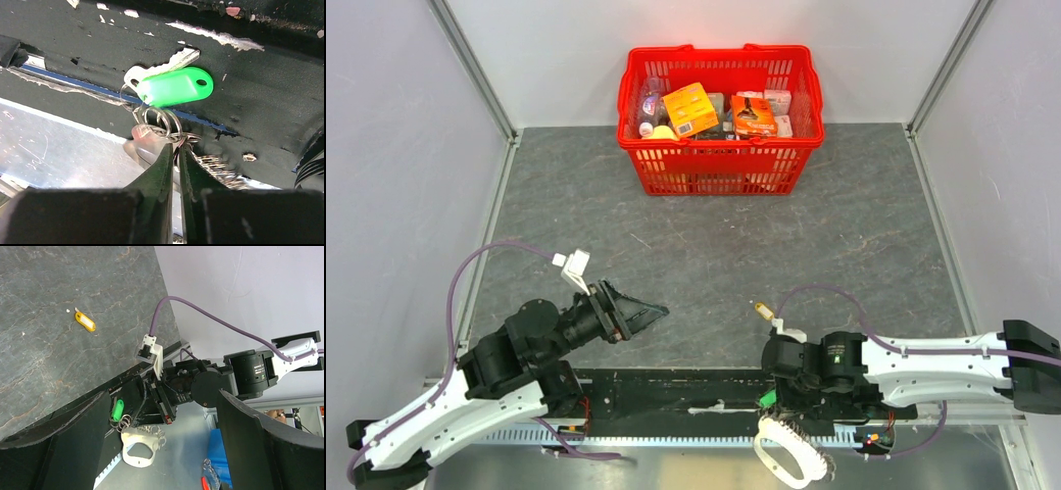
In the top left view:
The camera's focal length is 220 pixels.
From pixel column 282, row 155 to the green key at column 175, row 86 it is 8 cm.
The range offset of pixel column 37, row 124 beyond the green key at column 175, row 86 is 12 cm.
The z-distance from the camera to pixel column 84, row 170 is 31 cm.
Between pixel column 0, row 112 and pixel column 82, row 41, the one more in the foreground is pixel column 82, row 41.
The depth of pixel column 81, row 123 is 20 cm.
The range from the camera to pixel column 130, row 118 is 17 cm.
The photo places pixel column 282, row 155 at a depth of 14 cm.
